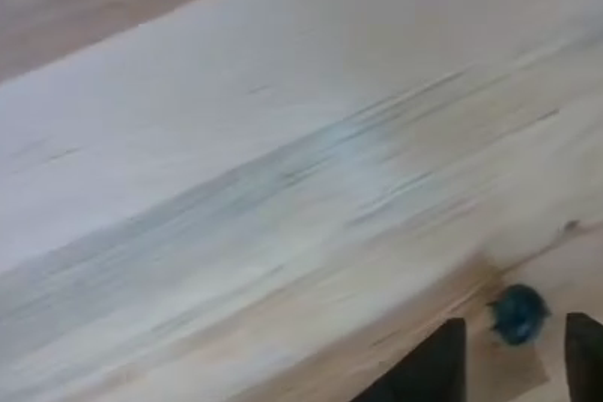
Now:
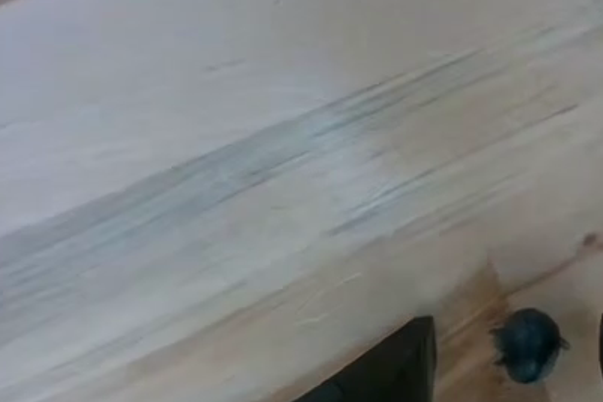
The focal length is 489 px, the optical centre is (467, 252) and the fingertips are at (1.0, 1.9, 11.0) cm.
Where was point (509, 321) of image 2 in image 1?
[502, 294]
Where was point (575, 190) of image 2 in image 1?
[557, 183]
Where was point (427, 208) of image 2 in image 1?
[430, 202]
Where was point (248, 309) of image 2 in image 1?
[284, 289]
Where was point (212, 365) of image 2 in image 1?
[256, 335]
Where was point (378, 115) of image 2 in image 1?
[388, 125]
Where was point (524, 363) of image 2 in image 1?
[515, 329]
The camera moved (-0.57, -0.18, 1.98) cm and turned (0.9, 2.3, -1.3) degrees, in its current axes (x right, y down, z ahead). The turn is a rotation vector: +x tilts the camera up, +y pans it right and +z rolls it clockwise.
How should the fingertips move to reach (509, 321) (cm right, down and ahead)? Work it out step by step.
Match in image 1: (502, 294)
Lens distortion: small
Without the rotation = (502, 294) rotated by (-0.9, -2.3, 1.3) degrees = (481, 302)
Shift in x = 481 - 509 = -28 px
Pixels from centre = 481 - 467 = 14 px
Depth = (focal length * move right - pixels from centre * move ahead) / shift = (489 * (-0.57) - 14 * 1.98) / (-28) = (-278.73 - 27.72) / (-28) = -306.45 / (-28) = 10.9 cm
Right of the camera = (x - centre x) * depth / focal length = (509 - 467) * 10.9 / 489 = 0.9 cm
Down from the camera = (y - centre y) * depth / focal length = (321 - 252) * 10.9 / 489 = 1.5 cm
Offset = (right, down, depth) - fingertips = (0.9, 1.5, 10.9) - (1.0, 1.9, 11.0) = (-0.1, -0.4, -0.1) cm
Between the fingers? yes
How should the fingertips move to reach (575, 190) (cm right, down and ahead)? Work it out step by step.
Match in image 1: (557, 183)
Lens distortion: small
Without the rotation = (557, 183) rotated by (-0.9, -2.3, 1.3) degrees = (538, 193)
Shift in x = 538 - 575 = -37 px
Pixels from centre = 538 - 467 = 71 px
Depth = (focal length * move right - pixels from centre * move ahead) / shift = (489 * (-0.57) - 71 * 1.98) / (-37) = (-278.73 - 140.58) / (-37) = -419.31 / (-37) = 11.3 cm
Right of the camera = (x - centre x) * depth / focal length = (575 - 467) * 11.3 / 489 = 2.5 cm
Down from the camera = (y - centre y) * depth / focal length = (190 - 252) * 11.3 / 489 = -1.4 cm
Offset = (right, down, depth) - fingertips = (2.5, -1.4, 11.3) - (1.0, 1.9, 11.0) = (1.5, -3.3, 0.3) cm
Between the fingers? no
